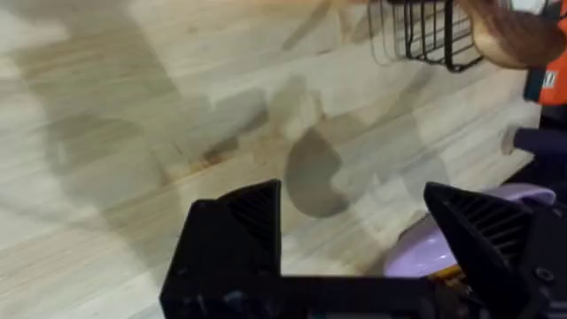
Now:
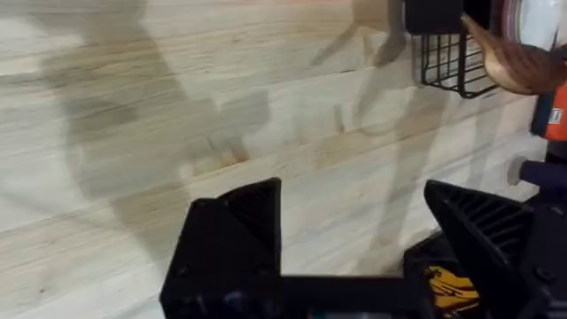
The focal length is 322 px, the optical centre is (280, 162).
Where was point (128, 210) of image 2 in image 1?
[91, 230]
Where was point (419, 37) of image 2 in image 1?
[401, 6]
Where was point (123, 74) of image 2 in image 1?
[63, 82]
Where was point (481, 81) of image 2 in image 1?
[469, 51]
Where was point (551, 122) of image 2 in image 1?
[545, 86]
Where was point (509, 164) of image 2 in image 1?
[503, 134]
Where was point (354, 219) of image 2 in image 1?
[345, 208]
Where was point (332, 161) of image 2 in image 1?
[316, 152]
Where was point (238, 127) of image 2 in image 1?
[207, 126]
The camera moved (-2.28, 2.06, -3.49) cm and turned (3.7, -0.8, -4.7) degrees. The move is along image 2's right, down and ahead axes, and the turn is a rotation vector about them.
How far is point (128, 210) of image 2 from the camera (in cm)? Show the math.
Match in image 1: (91, 230)
Lens distortion: small
Without the rotation = (91, 230) rotated by (-3.7, 0.8, 4.7) degrees = (89, 236)
Parallax in x = 89 - 128 = -39 px
Pixels from centre = 89 - 280 = -191 px
Depth = (focal length * move right - pixels from centre * move ahead) / parallax = (322 * (-2.28) - (-191) * (-3.49)) / (-39) = (-734.16 - 666.59) / (-39) = -1400.75 / (-39) = 35.9 cm
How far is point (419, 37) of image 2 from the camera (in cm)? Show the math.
Match in image 1: (401, 6)
Lens distortion: small
Without the rotation = (401, 6) rotated by (-3.7, 0.8, 4.7) degrees = (414, 40)
Parallax in x = 414 - 419 = -5 px, too small to triangulate
Depth by eye ≈ 53.2 cm
